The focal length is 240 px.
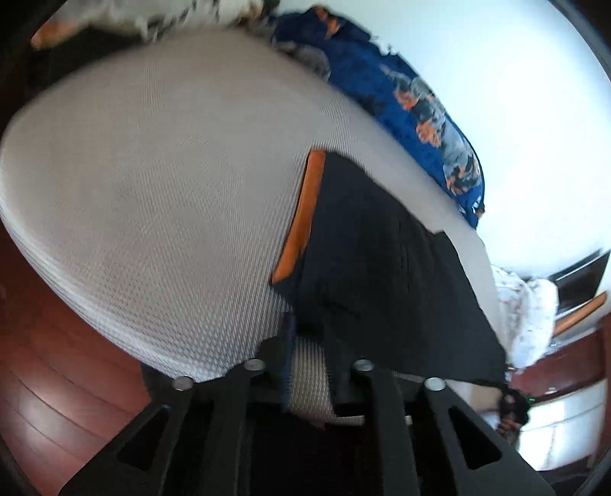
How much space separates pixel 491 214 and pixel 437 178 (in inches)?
19.13

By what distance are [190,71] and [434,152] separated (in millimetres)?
546

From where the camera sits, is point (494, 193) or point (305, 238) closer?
point (305, 238)

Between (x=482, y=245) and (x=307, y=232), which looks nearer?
(x=307, y=232)

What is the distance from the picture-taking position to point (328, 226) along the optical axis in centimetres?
19.4

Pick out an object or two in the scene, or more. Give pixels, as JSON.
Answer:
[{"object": "black pants", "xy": [382, 267]}]

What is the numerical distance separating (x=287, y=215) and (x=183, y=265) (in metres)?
0.094

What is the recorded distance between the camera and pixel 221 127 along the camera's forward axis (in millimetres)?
182

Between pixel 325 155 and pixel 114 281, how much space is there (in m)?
0.223

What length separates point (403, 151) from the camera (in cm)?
48.4

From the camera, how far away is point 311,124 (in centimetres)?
27.5

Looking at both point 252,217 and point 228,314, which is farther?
point 252,217

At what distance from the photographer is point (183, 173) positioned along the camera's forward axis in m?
0.145

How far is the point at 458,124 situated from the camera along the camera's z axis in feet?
1.725

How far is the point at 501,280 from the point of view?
0.909m

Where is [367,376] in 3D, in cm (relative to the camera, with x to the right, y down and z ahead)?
(2.1, 4.0, 7.0)

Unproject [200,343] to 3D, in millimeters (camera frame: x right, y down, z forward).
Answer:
(-59, 48, 116)

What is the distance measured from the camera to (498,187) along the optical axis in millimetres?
648
